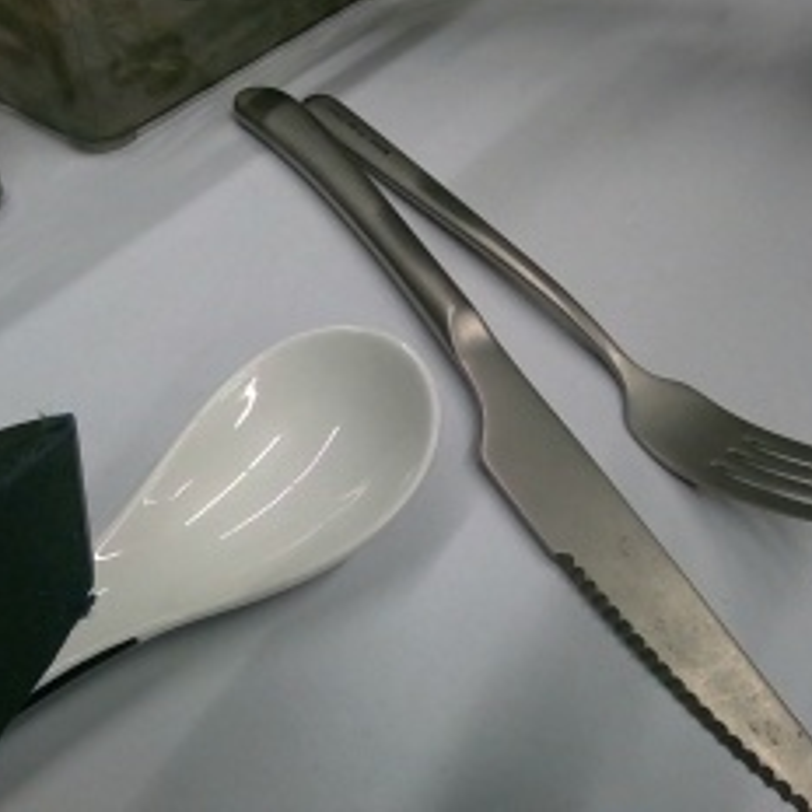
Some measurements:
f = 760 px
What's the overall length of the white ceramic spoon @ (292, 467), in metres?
I'd guess 0.073 m.
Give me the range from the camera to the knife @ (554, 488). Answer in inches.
The depth is 5.9 in.
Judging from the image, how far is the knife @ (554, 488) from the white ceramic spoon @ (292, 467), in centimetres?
The distance is about 5.2 cm.
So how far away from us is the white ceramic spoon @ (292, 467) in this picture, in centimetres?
Maybe 13.8 cm.
